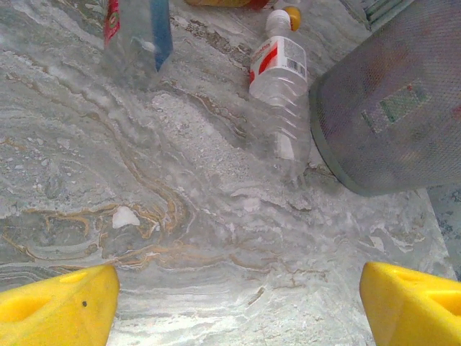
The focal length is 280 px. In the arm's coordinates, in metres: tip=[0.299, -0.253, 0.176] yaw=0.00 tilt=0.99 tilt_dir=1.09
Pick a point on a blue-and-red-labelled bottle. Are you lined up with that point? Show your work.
Blue-and-red-labelled bottle: pixel (137, 37)
Where the gripper would land, going straight down: (119, 283)
Gap right in the picture ≈ -0.027 m (measured in the arm's xy plane; from this camera angle, the point appears right of the landing spot)
Gap up in the picture ≈ 0.185 m
Picture right, in the arm's axes = (cos(yaw), sin(yaw)) = (cos(0.00), sin(0.00)) = (1.000, 0.000)
Picture up, in the arm's axes = (-sin(yaw), cos(yaw)) = (0.000, 1.000)
Move = gap right × picture right + gap up × picture up = -0.027 × (1.000, 0.000) + 0.185 × (0.000, 1.000) = (-0.027, 0.185) m
Goal = tip + move = (0.299, -0.253) + (-0.027, 0.185) = (0.272, -0.068) m
Length of the move = √((-0.027)² + 0.185²) = 0.187 m
Lined up (within 0.02 m)? 0.187 ≥ 0.02, so no
